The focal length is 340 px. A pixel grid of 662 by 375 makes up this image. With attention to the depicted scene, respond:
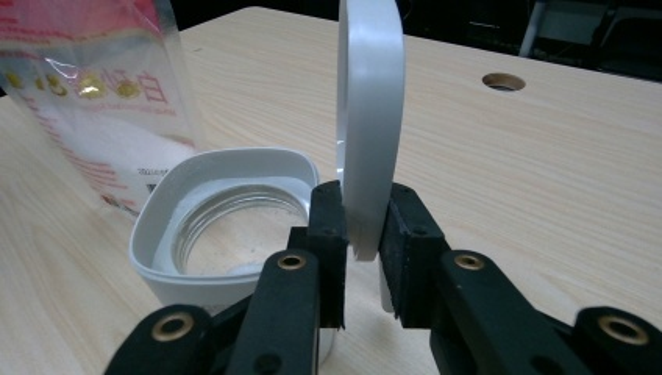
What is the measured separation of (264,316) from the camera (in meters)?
0.055

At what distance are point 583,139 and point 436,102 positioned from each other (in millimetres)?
147

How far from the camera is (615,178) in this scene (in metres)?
0.285

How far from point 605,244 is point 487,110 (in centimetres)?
18.3

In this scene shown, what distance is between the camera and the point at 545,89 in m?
0.396

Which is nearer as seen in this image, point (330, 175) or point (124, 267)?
point (124, 267)

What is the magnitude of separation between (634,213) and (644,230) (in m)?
0.017

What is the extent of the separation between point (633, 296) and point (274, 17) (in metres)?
0.649

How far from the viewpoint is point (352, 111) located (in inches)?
2.91

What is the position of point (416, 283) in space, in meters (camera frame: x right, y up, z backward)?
(0.020, -0.022, -0.078)

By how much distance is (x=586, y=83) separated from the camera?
1.315 ft

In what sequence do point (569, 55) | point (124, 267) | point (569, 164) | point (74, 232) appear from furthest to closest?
point (569, 55) → point (569, 164) → point (74, 232) → point (124, 267)

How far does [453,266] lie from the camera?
0.069 meters

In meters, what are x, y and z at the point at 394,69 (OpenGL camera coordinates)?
(0.014, 0.025, -0.072)

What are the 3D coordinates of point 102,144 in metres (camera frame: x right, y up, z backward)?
(-0.142, 0.027, -0.210)

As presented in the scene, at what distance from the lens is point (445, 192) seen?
28.3 cm

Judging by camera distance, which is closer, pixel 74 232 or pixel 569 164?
pixel 74 232

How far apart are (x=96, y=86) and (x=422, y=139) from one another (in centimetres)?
26.9

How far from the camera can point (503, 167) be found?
0.302 meters

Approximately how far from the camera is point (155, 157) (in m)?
0.214

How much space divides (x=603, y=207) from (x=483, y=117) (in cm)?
14.2

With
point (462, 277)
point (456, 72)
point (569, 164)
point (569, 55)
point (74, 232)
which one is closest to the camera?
point (462, 277)

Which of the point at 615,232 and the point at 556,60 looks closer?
the point at 615,232
